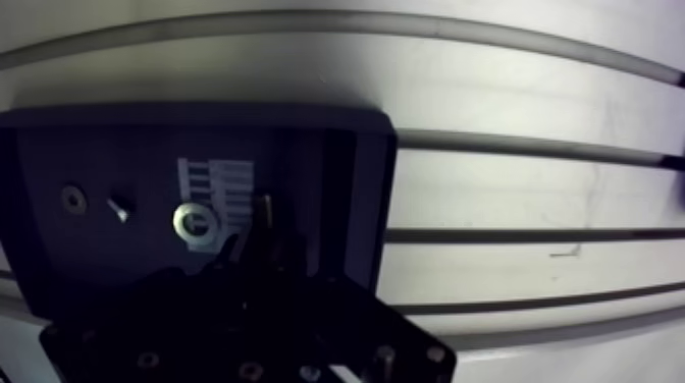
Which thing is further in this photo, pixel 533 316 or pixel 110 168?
pixel 533 316

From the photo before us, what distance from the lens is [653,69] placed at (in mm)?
152

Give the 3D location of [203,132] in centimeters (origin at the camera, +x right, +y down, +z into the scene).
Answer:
(-5.8, -3.0, 16.0)

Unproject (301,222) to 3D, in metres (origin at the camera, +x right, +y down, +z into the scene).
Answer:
(-0.017, 0.009, 0.179)

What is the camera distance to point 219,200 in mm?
174

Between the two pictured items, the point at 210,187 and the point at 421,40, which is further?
the point at 210,187

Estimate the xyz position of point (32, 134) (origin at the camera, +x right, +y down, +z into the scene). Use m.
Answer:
(-0.162, -0.036, 0.158)

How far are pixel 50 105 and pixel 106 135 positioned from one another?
4.2cm

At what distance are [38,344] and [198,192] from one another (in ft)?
0.707

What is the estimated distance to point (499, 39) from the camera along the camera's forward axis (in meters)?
0.152

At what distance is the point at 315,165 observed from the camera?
0.546 feet

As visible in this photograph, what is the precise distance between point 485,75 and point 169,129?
0.140 m

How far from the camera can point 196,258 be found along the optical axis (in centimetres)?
18.9

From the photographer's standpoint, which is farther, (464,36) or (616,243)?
(616,243)

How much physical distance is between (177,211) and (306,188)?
0.207 ft

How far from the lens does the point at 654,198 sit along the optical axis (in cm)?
18.1

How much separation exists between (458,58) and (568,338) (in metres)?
0.199

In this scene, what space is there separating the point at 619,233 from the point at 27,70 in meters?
0.353

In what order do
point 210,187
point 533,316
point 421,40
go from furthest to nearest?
point 533,316, point 210,187, point 421,40

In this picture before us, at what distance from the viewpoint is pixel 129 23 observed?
0.142 metres

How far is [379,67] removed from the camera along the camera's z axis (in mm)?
154

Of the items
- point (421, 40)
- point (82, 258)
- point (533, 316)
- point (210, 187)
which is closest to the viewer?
point (421, 40)

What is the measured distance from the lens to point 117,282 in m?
0.199
